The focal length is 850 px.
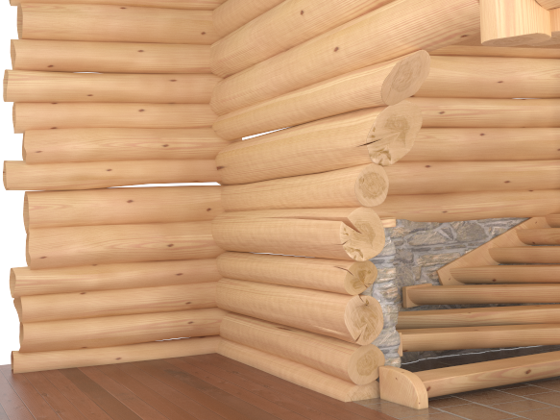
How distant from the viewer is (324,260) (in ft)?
25.4

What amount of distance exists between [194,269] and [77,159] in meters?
1.86

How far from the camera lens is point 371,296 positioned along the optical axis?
726cm

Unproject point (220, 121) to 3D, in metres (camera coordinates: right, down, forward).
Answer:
(-0.69, -1.02, 9.84)

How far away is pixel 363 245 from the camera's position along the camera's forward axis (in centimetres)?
725

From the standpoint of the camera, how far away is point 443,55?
30.4 feet

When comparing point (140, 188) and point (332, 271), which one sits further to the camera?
point (140, 188)

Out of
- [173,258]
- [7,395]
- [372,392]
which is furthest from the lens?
[173,258]

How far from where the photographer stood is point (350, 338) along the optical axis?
23.8ft

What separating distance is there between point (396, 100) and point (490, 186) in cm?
298

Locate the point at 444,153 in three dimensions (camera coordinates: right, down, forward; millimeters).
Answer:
(1718, -597, 9093)

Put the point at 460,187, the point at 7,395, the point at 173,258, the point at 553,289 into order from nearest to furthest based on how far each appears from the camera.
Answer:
the point at 7,395, the point at 553,289, the point at 460,187, the point at 173,258

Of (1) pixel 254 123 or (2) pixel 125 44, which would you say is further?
(2) pixel 125 44

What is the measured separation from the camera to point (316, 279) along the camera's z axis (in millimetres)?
7671

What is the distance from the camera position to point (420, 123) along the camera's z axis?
707 cm

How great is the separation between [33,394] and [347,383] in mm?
2962

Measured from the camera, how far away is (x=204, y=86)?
32.3 feet

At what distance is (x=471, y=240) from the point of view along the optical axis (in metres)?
9.34

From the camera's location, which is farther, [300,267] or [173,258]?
[173,258]

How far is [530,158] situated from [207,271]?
385 centimetres

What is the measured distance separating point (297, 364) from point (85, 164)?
10.8 feet

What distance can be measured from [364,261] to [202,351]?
3.30 metres

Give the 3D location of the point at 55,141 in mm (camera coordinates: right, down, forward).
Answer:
(-2469, -749, 9200)
